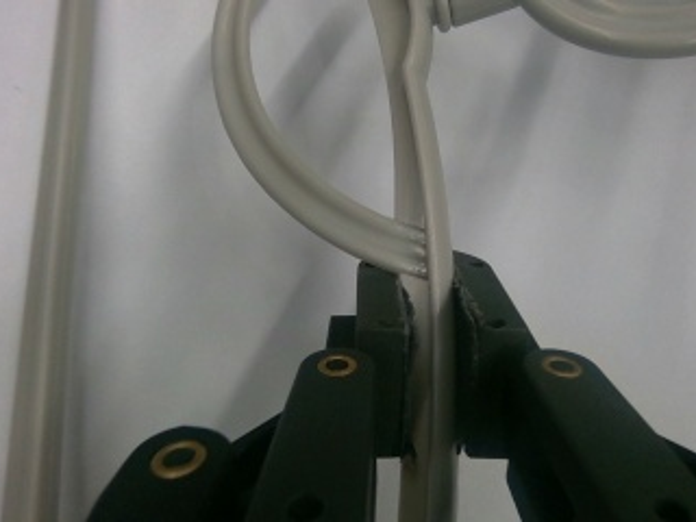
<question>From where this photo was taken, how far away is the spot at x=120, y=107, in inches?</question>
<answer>6.1 in.</answer>
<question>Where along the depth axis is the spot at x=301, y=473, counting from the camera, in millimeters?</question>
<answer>51 mm.</answer>
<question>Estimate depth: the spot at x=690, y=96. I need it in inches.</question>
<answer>6.9 in.</answer>
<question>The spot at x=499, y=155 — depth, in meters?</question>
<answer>0.160 m.</answer>
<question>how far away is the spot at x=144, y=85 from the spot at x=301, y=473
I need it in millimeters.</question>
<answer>149 mm.</answer>
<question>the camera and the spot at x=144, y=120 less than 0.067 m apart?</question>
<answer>Nope.</answer>
